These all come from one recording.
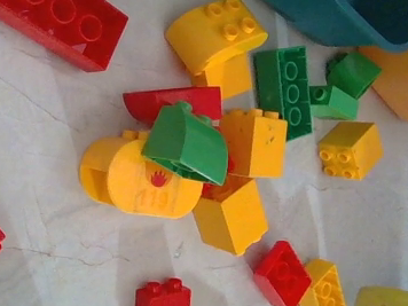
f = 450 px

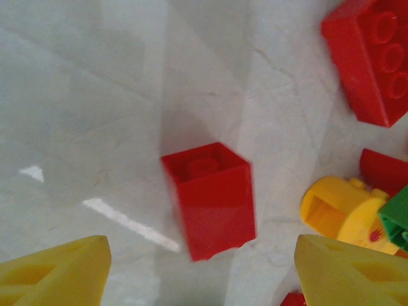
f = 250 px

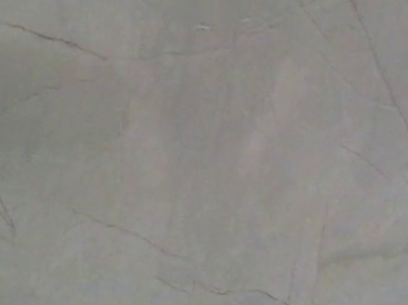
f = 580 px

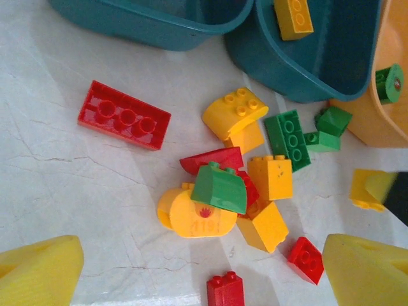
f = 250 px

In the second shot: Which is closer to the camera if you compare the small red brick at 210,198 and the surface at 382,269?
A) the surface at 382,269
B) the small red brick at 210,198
A)
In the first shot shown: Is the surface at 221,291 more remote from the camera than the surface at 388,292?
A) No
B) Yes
B)
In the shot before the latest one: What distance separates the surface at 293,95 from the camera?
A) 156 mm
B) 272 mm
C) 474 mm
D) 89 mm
A)
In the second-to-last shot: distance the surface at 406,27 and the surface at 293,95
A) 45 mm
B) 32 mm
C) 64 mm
A)
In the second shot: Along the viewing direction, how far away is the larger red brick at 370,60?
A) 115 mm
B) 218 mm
A)
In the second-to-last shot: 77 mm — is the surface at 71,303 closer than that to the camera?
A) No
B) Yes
A)
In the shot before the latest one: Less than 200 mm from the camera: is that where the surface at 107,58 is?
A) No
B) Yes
B)
